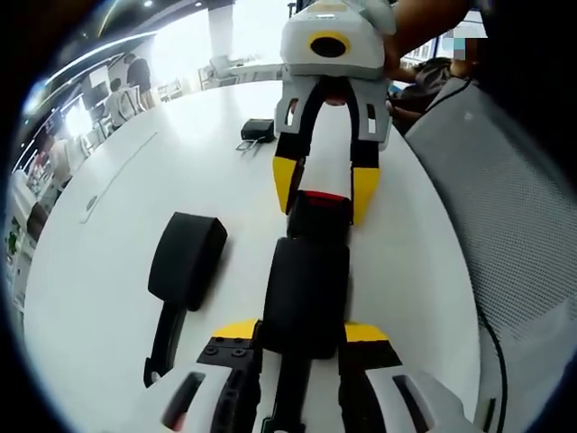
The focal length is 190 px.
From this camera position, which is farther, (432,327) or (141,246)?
(141,246)

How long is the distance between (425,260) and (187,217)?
21.4cm

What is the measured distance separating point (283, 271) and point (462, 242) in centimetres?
23.0

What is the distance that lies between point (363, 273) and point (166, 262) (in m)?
0.154

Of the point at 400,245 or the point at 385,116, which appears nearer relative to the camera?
the point at 385,116

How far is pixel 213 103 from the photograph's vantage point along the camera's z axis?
16.43 inches

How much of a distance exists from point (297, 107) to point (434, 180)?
23.5 centimetres

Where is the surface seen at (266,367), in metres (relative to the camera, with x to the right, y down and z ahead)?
(-0.021, 0.092, 0.103)

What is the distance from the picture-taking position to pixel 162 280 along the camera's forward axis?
0.112m

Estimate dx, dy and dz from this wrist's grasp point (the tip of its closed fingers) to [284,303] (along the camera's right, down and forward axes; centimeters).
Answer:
(-1.1, -1.7, -1.4)

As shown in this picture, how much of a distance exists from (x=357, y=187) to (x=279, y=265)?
0.281 ft

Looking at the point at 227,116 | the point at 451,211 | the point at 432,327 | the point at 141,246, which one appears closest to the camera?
the point at 432,327

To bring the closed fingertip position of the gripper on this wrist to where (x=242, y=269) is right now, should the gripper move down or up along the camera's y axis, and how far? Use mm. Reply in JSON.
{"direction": "up", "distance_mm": 27}

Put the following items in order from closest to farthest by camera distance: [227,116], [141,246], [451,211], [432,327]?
[432,327]
[141,246]
[451,211]
[227,116]

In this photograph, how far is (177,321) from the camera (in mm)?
114

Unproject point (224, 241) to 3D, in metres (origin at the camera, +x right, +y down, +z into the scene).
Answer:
(-0.062, 0.010, 0.154)

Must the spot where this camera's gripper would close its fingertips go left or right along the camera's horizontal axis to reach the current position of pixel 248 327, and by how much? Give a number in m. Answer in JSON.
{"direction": "left", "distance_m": 0.030}

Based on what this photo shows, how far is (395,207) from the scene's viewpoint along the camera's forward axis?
0.188 m

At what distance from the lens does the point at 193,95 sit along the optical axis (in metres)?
0.548

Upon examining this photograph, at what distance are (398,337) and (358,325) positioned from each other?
0.055 metres

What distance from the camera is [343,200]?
0.495 ft

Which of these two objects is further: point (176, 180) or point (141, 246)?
point (176, 180)

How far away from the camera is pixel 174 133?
31.2 centimetres

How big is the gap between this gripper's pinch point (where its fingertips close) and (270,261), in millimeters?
55

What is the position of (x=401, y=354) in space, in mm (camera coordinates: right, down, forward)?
(78, 93, 105)

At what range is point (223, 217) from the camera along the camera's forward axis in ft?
0.577

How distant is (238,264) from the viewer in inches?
5.84
